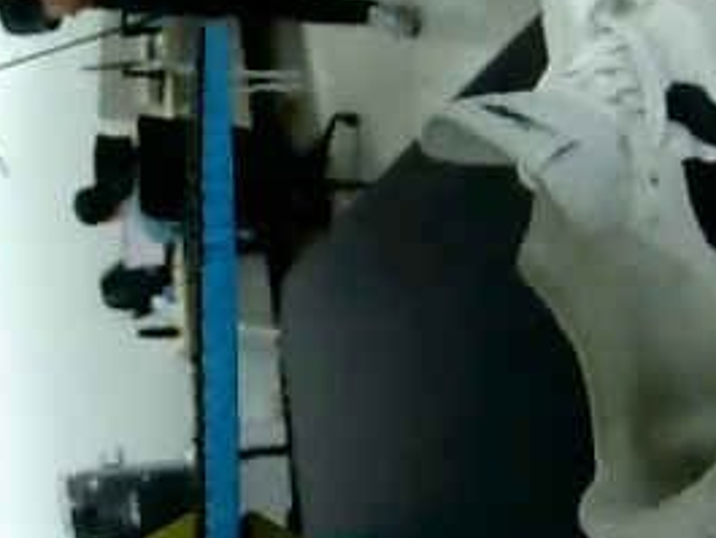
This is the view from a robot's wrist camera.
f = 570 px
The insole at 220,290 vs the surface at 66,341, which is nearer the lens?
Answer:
the insole at 220,290
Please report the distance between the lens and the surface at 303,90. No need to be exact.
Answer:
~3.0 m
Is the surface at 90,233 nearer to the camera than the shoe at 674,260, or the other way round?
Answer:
the shoe at 674,260
